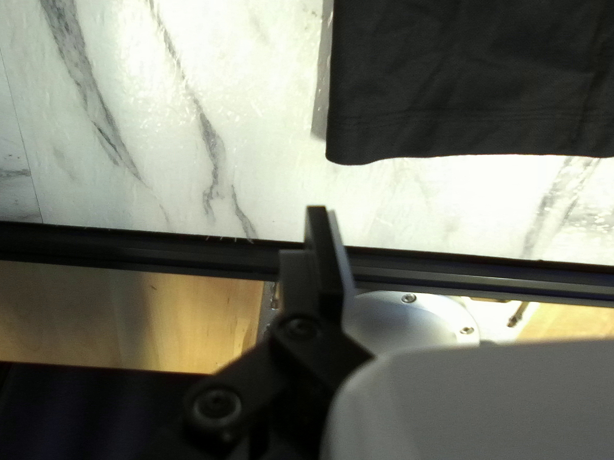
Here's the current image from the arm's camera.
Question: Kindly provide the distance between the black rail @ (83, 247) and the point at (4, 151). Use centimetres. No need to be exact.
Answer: 7 cm

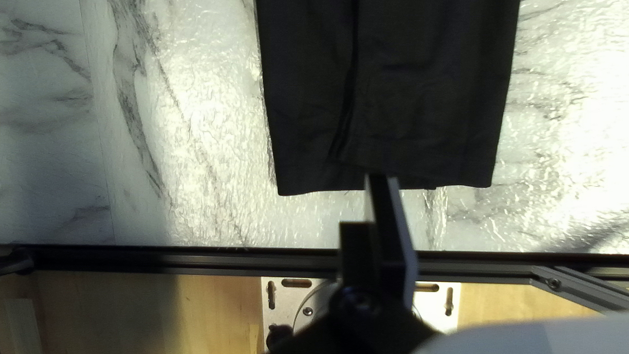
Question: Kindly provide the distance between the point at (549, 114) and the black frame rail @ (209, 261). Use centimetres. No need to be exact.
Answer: 32 cm

